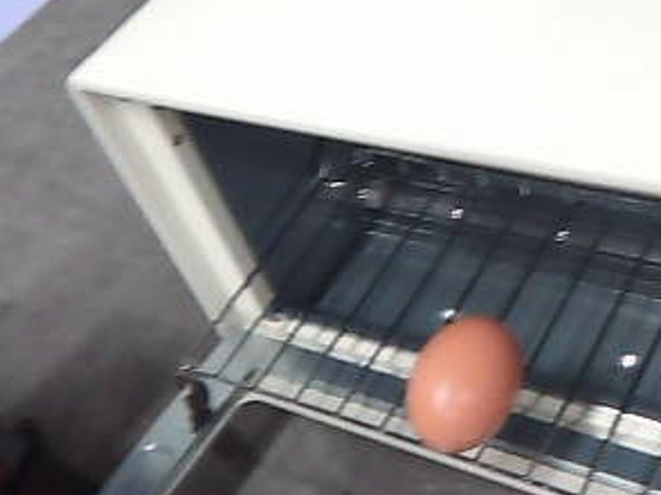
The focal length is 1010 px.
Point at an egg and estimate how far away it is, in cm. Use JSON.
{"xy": [464, 383], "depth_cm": 40.9}
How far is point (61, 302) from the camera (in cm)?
64.6
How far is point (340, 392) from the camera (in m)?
0.514
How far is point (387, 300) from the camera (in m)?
0.544
